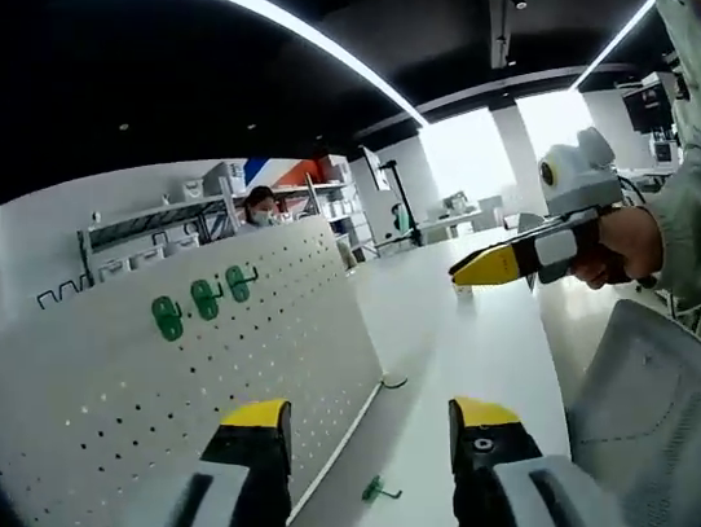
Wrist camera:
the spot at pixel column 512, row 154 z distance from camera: 176.3 inches
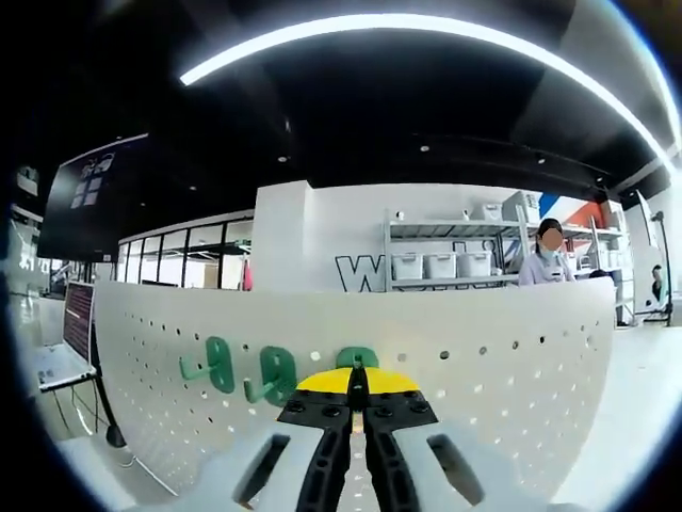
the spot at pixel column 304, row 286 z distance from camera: 100.6 inches
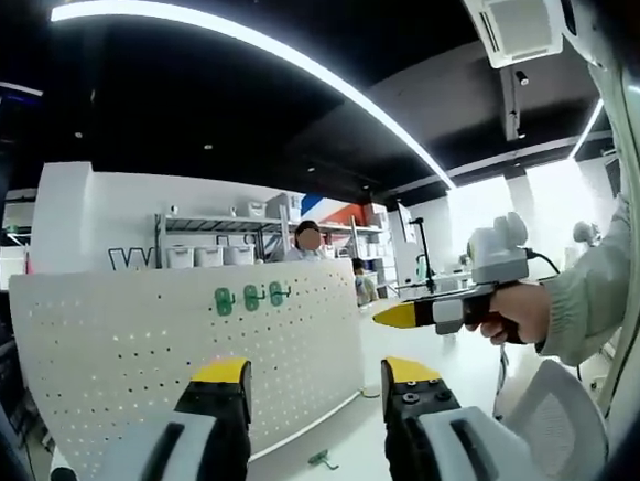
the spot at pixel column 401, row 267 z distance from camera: 206.3 inches
